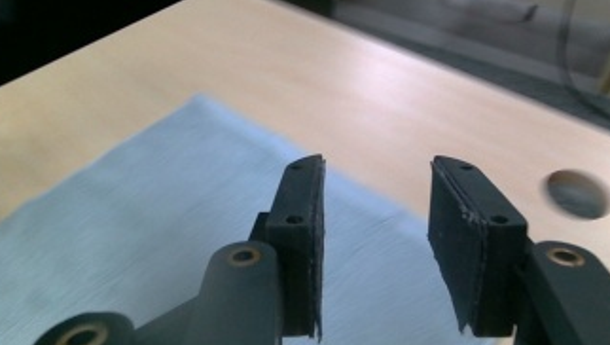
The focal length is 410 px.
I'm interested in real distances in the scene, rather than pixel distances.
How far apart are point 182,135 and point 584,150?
36.2 centimetres

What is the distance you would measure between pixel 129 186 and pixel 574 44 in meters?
1.685

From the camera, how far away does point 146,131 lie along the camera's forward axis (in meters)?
0.413

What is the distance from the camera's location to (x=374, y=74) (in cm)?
43.3

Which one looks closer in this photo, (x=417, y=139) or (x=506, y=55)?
(x=417, y=139)

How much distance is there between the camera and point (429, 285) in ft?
0.900

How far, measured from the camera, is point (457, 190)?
8.4 centimetres

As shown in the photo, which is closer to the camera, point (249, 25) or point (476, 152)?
point (476, 152)

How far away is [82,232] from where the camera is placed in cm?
34.2

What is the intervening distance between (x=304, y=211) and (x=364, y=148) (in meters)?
0.290

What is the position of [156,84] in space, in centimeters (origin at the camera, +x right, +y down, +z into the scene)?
(-16.1, -9.7, 46.4)

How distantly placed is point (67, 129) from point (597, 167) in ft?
1.610

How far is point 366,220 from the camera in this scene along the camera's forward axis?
1.030 ft

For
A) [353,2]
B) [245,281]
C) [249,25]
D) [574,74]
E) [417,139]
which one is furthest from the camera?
[353,2]

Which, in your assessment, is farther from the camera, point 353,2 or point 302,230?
point 353,2

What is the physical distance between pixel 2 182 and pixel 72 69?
0.563ft

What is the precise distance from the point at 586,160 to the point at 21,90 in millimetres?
580

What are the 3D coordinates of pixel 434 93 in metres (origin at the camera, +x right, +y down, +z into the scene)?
(0.130, -0.079, 0.400)

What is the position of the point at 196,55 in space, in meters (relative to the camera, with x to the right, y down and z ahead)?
(-0.127, -0.137, 0.494)

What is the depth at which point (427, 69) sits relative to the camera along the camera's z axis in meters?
0.429

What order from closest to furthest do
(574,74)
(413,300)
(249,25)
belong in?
1. (413,300)
2. (249,25)
3. (574,74)

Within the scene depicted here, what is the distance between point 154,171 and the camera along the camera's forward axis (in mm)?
377

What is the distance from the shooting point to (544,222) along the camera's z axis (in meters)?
0.292
